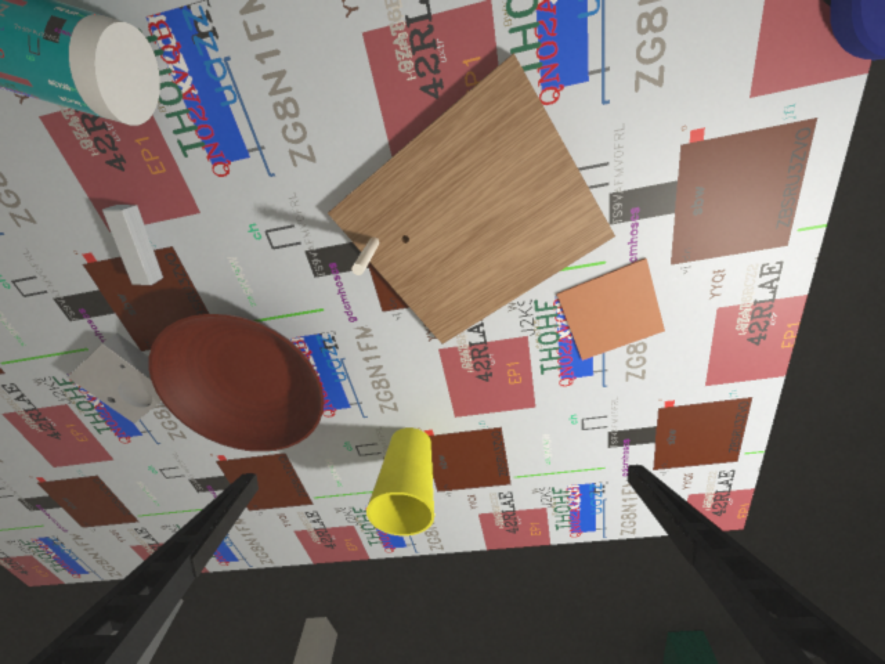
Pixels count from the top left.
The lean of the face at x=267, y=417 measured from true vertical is 56°.
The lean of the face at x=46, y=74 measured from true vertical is 74°.
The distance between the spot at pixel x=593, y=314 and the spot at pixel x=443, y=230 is 17 centimetres.
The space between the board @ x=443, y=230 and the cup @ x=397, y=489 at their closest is 12 centimetres.
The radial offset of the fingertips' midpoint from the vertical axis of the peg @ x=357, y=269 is 7 centimetres.
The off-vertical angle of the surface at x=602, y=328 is 90°.
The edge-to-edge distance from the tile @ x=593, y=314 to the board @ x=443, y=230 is 2 centimetres.
